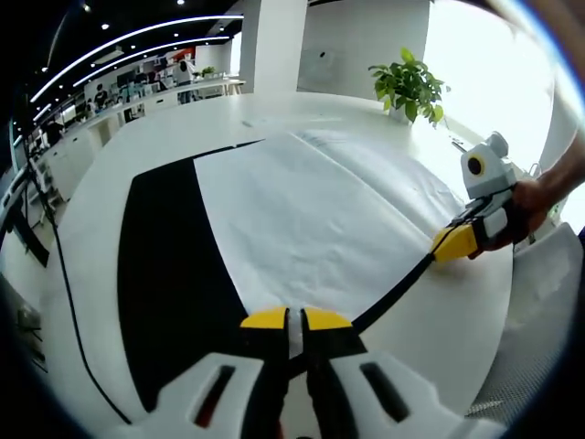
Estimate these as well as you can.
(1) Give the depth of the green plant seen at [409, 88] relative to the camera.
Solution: approx. 0.568 metres
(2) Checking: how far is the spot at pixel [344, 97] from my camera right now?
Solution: approx. 1.018 metres
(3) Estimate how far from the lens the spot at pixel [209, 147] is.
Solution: approx. 0.302 metres
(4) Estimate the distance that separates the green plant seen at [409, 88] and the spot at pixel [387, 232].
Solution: approx. 0.792 metres
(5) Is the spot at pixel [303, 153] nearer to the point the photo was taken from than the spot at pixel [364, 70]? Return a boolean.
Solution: true
